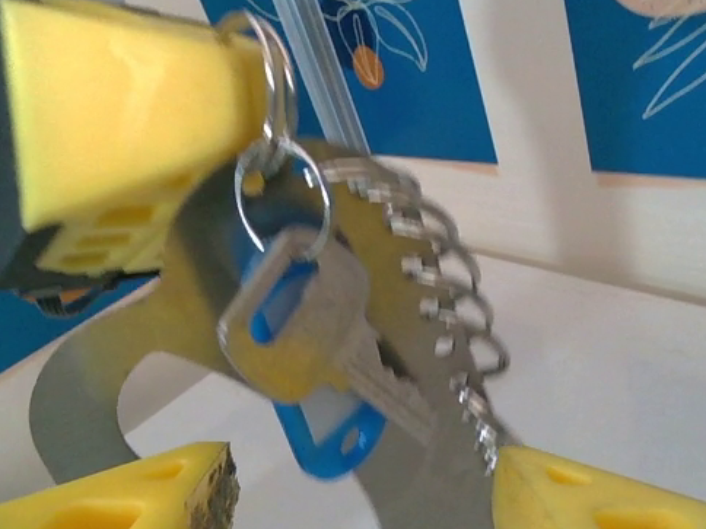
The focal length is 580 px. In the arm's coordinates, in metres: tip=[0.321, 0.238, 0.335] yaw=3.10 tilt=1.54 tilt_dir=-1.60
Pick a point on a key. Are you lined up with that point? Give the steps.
Key: at (327, 343)
Where the gripper would land if it went straight down: (364, 471)
Gap right in the picture ≈ 0.002 m
Gap up in the picture ≈ 0.004 m
Picture right, in the arm's axes = (cos(yaw), sin(yaw)) = (cos(3.10), sin(3.10)) = (-0.999, 0.042)
Picture up, in the arm's axes = (-sin(yaw), cos(yaw)) = (-0.042, -0.999)
Move = gap right · picture right + gap up · picture up = 0.002 · (-0.999, 0.042) + 0.004 · (-0.042, -0.999) = (-0.002, -0.004) m
Target = tip + move = (0.321, 0.238) + (-0.002, -0.004) = (0.319, 0.234) m
Distance to move = √((-0.002)² + (-0.004)²) = 0.004 m
Lined up (within 0.02 m)? 0.004 < 0.02, so yes
